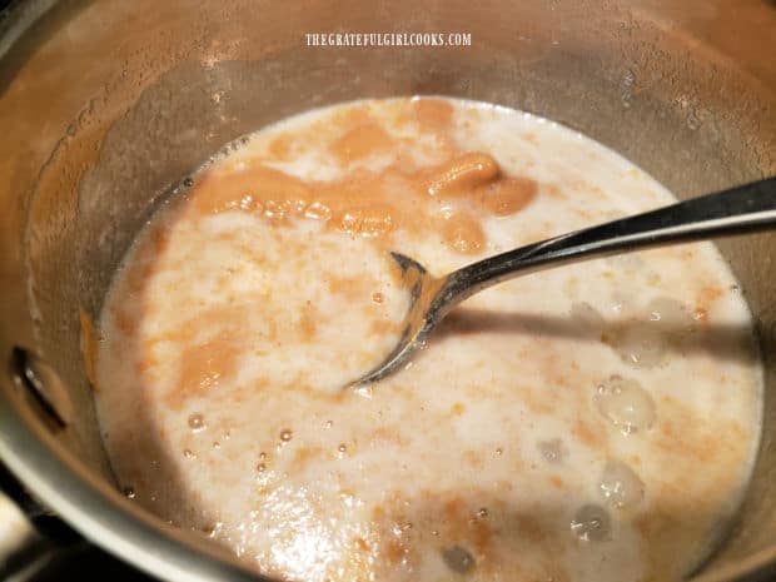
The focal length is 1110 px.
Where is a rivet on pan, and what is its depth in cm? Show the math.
Location: (41, 386)
Opposite edges: (14, 348), (69, 421)
Size in the image = sqrt((69 - 14)^2 + (421 - 348)^2) = 91 px
Real size ≈ 1.8 cm
Distance = focal length * real size / size in the image = 1110 * 1.8 / 91 = 22.0 cm
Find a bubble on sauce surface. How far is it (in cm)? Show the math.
Location: (625, 403)
Opposite edges: (600, 383), (651, 424)
Size in the image = sqrt((651 - 600)^2 + (424 - 383)^2) = 65 px
Real size ≈ 1.5 cm
Distance = focal length * real size / size in the image = 1110 * 1.5 / 65 = 25.6 cm
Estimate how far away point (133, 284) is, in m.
0.28
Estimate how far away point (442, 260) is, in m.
0.28
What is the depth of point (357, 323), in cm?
26.6
